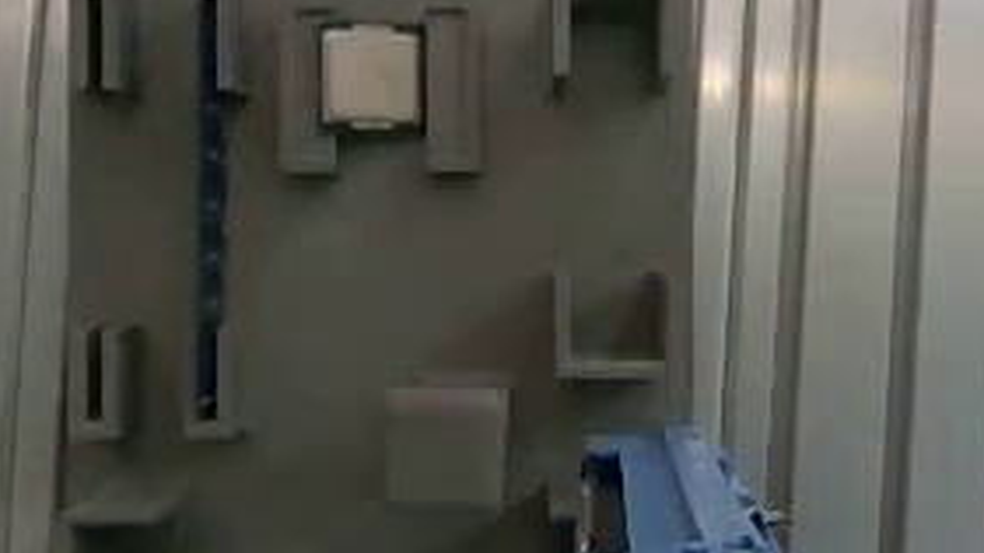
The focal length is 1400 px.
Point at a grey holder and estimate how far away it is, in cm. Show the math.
Pixel: (386, 187)
Endpoints: (73, 273), (689, 286)
Apparent span = sqrt((689 - 73)^2 + (286 - 273)^2) = 616 px
Actual span: about 20.6 cm
Depth = focal length * actual span / apparent span = 1400 * 20.6 / 616 = 46.8 cm
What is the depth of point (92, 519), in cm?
42.2
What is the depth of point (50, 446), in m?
0.466
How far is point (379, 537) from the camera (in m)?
0.462
